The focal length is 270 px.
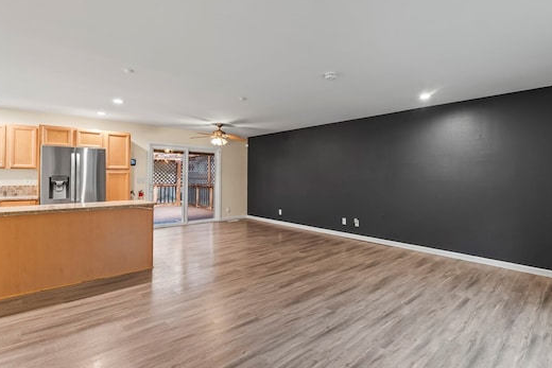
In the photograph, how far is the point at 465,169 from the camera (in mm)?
4173

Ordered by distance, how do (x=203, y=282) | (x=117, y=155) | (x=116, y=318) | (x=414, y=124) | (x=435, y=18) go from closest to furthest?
(x=435, y=18) < (x=116, y=318) < (x=203, y=282) < (x=414, y=124) < (x=117, y=155)

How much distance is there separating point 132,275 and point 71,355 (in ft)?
5.62

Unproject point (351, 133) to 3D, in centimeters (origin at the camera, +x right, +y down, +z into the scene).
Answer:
(167, -112, 577)

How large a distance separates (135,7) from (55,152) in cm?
433

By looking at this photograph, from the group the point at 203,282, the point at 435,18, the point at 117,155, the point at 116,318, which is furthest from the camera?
the point at 117,155

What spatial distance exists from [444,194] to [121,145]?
634 centimetres

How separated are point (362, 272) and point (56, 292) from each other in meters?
3.68

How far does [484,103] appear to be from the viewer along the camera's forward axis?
393 cm

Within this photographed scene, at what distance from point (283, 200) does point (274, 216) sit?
2.00ft

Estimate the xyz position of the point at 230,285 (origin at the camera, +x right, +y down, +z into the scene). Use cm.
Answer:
(-52, 120, 333)

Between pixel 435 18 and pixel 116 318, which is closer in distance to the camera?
pixel 435 18

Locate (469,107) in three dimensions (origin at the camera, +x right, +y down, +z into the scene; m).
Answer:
(3.08, -1.22, 4.08)

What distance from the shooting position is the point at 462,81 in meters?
3.26

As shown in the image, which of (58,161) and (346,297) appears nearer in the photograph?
(346,297)

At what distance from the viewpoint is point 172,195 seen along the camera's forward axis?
29.9 ft

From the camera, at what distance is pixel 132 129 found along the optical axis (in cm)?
642

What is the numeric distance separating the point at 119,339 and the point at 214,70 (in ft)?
8.95

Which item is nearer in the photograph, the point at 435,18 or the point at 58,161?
the point at 435,18

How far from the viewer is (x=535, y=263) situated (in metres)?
3.56

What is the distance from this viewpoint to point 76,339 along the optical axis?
232 centimetres

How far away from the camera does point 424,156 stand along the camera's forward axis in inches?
184

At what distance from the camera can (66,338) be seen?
233 cm
